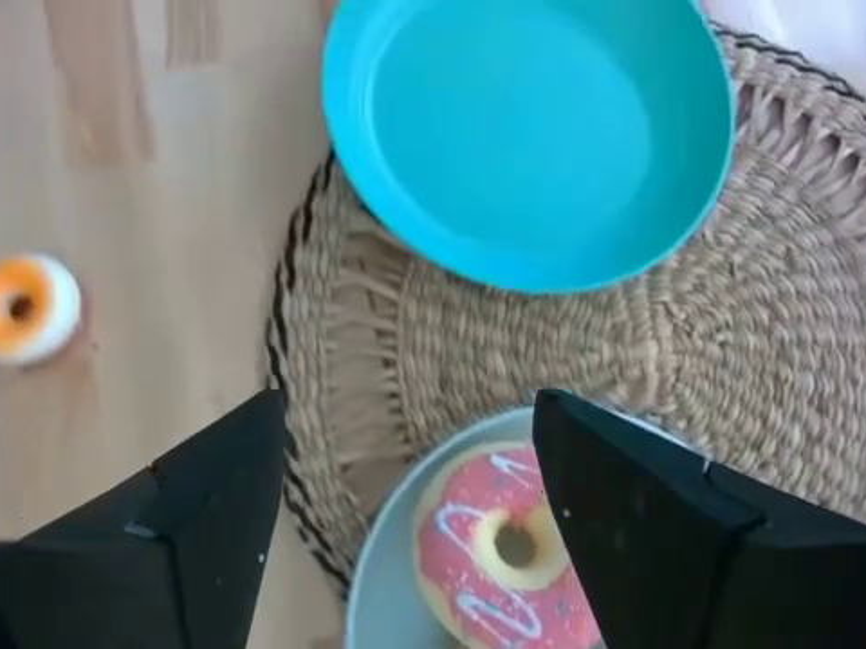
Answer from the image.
In this picture, how far from the camera is the pink donut?
Answer:
211mm
The gripper tips — how far from the light-blue plate at (533, 114)?
Answer:
239mm
Which way is the pink donut, left or right of the gripper jaws?
Answer:
right
